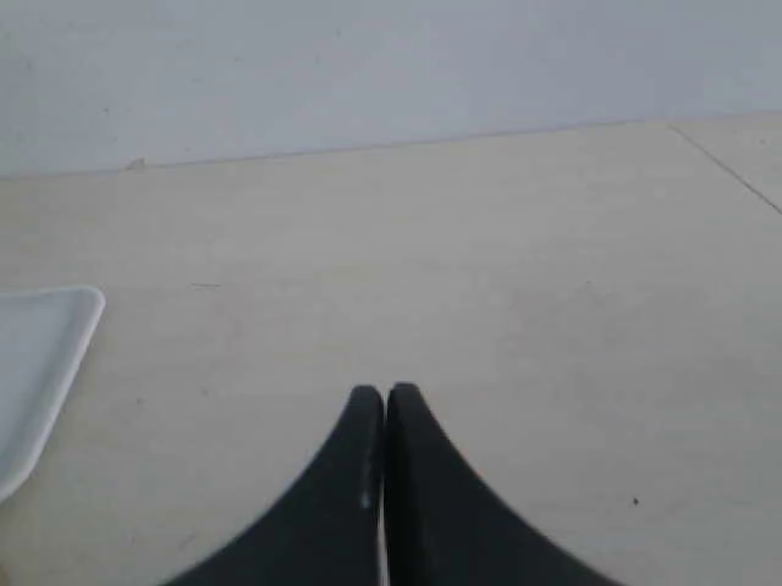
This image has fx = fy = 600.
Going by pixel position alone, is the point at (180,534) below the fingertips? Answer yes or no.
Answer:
Yes
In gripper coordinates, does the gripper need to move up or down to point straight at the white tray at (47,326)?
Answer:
Down
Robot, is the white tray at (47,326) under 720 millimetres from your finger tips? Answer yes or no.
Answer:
Yes
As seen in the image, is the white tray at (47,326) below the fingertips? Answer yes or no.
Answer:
No
